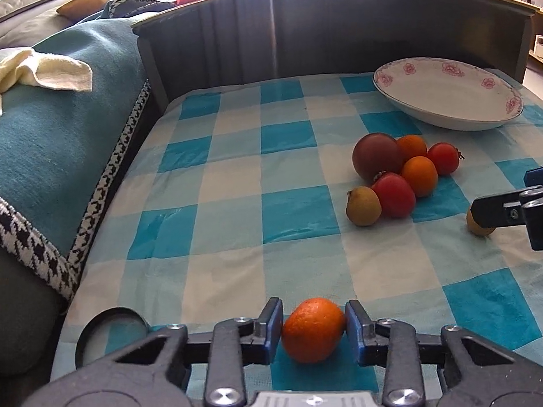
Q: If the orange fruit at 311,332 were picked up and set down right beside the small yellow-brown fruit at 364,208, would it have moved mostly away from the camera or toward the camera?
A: away from the camera
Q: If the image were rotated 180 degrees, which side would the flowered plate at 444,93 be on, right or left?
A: left
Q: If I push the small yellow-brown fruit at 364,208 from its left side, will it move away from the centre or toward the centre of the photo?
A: away from the centre
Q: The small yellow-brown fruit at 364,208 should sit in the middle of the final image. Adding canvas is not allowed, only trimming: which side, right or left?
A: left
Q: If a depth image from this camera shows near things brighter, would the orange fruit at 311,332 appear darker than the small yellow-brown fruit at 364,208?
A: no
